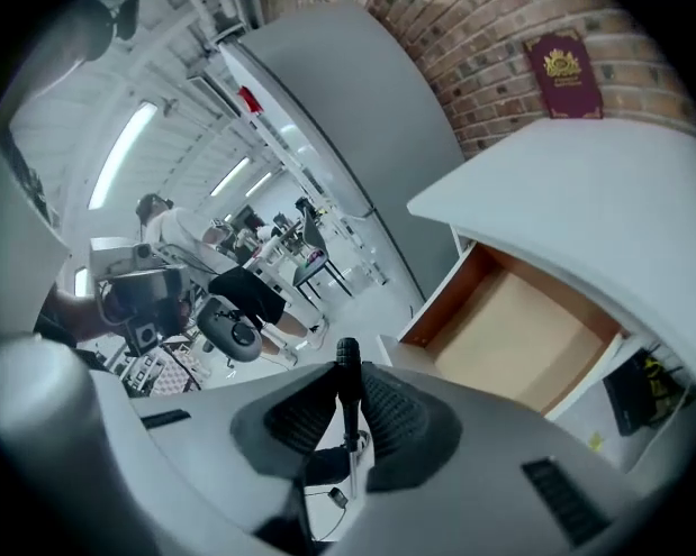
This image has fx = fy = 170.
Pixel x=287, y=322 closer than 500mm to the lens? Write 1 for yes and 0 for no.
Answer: 0
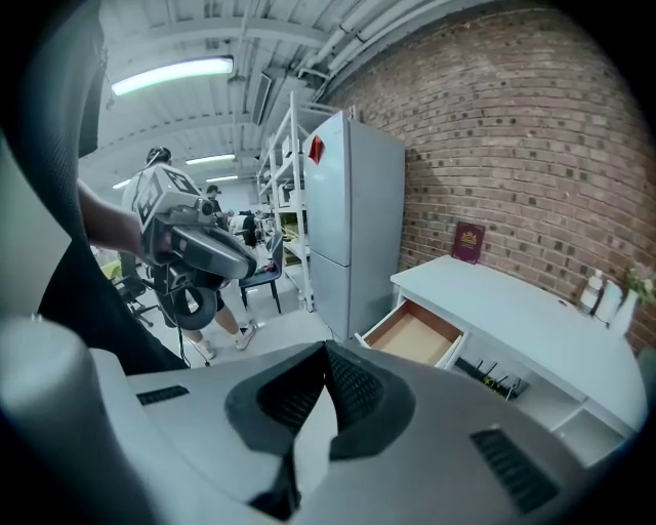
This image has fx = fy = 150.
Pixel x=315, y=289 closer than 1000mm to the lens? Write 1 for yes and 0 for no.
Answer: 0
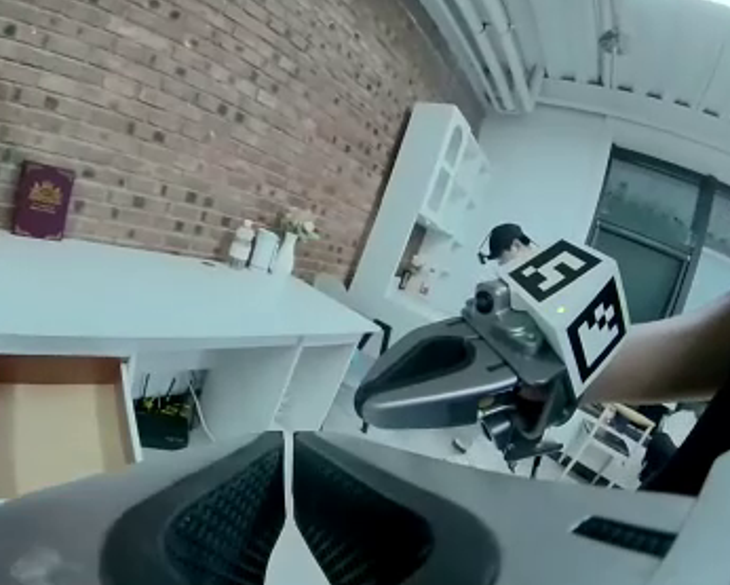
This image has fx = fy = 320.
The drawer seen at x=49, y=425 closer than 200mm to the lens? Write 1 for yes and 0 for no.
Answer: 0
